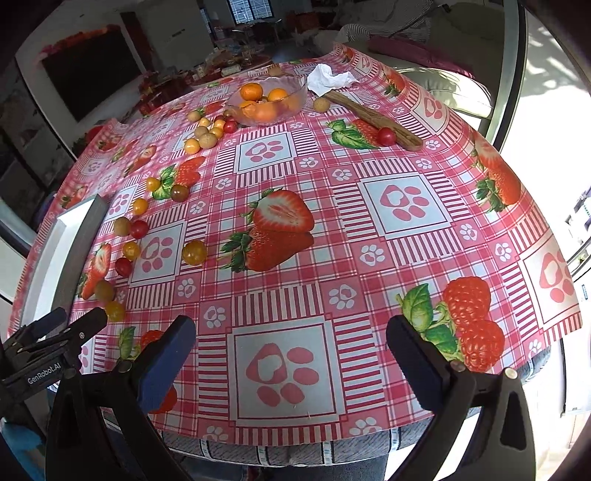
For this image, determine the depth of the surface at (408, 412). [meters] It's 0.100 m away.
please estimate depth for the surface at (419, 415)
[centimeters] Roughly 9.7 cm from the viewpoint.
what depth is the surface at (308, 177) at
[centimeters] It's roughly 22.1 cm from the lens.
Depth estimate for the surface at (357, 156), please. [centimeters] 22.5 cm.
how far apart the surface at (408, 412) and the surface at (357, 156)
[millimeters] Around 239 mm.
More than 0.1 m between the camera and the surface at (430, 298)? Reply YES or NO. YES
